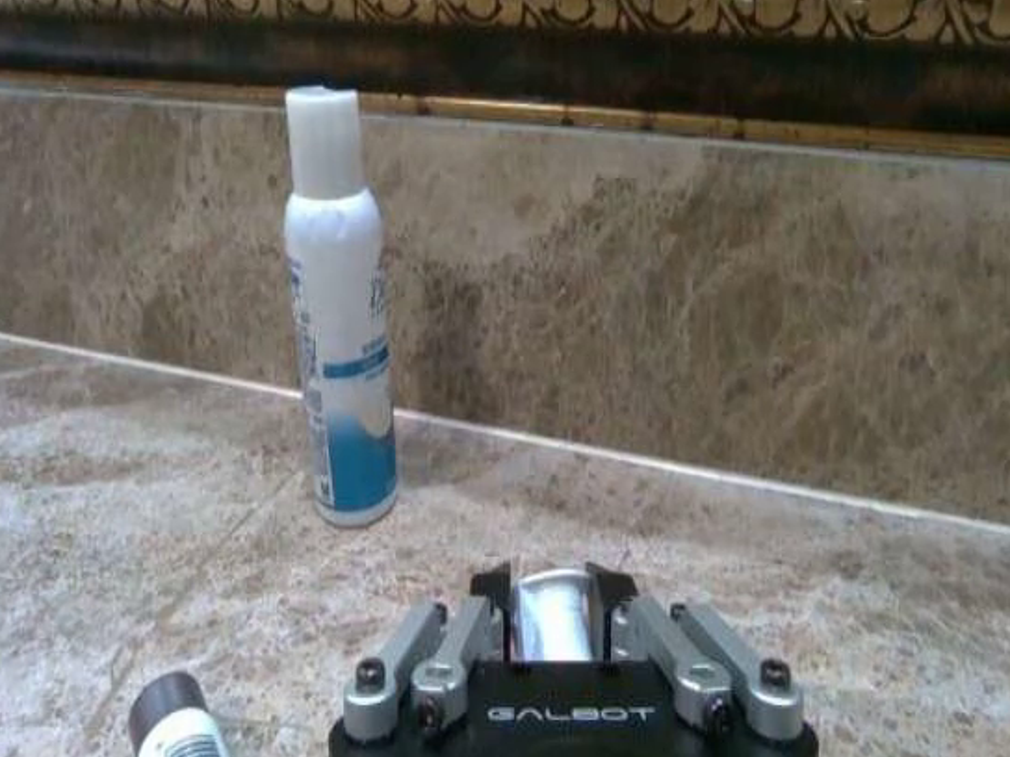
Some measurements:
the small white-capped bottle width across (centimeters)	3.6
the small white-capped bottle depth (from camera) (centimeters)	24.1
